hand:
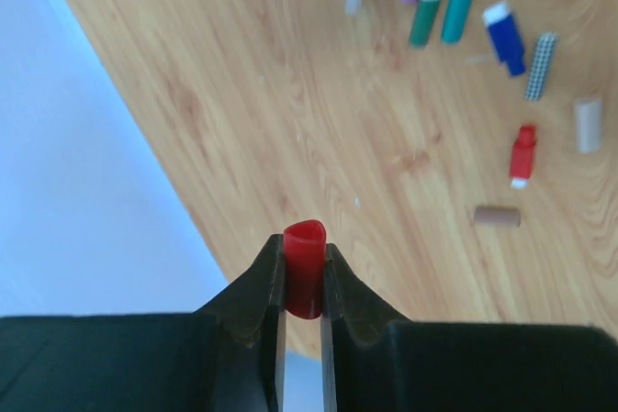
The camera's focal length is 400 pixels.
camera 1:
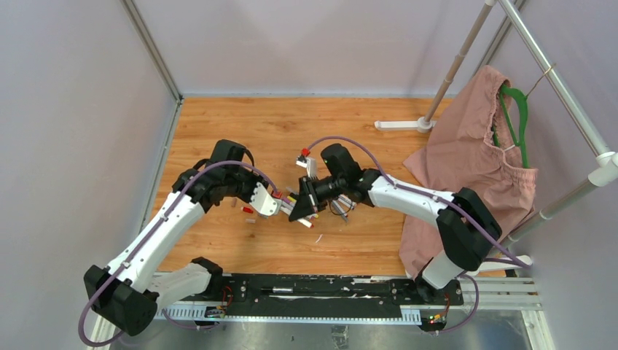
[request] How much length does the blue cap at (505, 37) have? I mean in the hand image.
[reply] About 41 mm.
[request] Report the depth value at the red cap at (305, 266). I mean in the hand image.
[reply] 117 mm.
